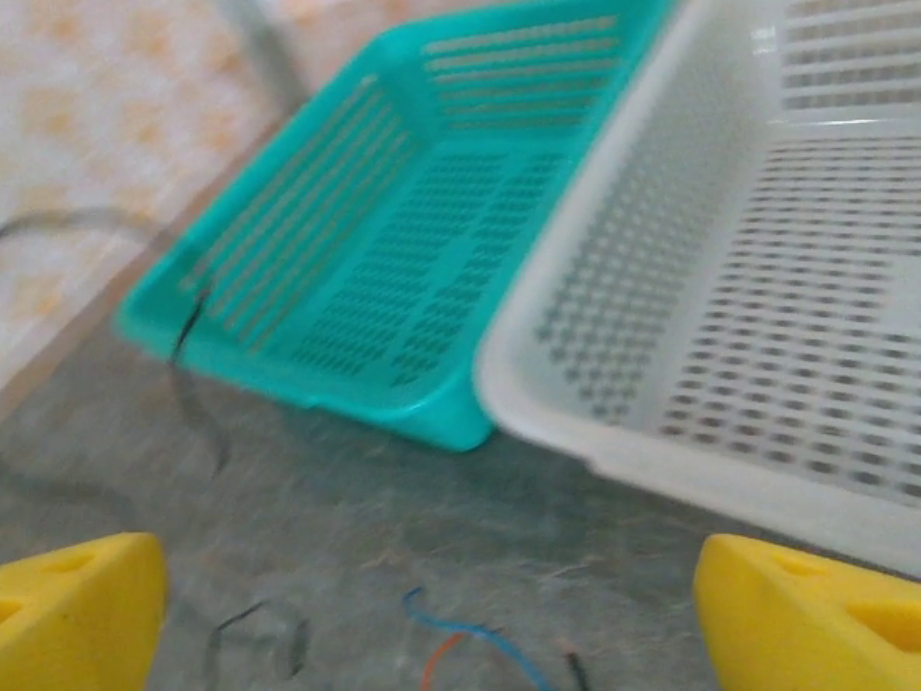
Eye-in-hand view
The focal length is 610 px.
How far to go forward till I'm level with the white basket near (x=705, y=332)?
A. 0.224 m B. 0.139 m
A
left/right distance from the fingertips to the teal basket near (x=358, y=257)
A. 0.058 m to the right B. 0.058 m to the left
B
The gripper must shift which way to line up with the white basket near (x=705, y=332), left or right?
A. right B. left
A
Measured only along the gripper's pointing direction, how far away from the fingertips is the teal basket near (x=358, y=257)?
A. 0.582 m B. 0.833 m C. 0.406 m D. 1.192 m
C
